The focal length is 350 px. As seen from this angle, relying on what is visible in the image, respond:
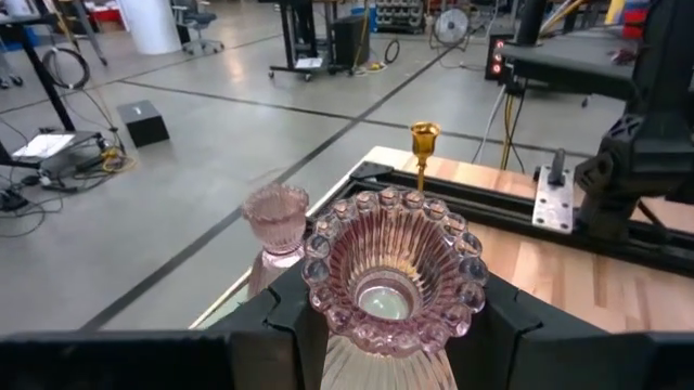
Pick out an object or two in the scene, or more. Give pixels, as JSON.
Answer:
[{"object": "ribbed pink glass holder", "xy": [393, 271]}]

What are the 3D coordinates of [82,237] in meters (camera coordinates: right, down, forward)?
(-1.442, 0.213, 1.876)

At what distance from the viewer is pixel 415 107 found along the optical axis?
326.5cm

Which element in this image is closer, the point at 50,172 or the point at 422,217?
the point at 422,217

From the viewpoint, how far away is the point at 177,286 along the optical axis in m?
1.558

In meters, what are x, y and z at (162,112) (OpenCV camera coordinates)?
(-1.837, -0.845, 3.410)

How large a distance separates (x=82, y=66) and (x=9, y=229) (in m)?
1.170

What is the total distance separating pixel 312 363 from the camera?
75mm

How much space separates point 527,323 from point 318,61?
4435 millimetres

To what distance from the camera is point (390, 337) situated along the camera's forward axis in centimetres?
7.2

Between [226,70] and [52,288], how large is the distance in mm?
3603

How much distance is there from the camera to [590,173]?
43.5cm

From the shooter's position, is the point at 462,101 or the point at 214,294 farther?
the point at 462,101

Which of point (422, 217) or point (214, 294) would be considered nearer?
point (422, 217)

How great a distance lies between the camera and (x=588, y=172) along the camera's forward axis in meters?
0.439

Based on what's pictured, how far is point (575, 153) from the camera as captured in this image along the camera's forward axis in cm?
247.0

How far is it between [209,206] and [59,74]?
160.5 centimetres

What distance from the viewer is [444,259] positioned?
8.3 cm
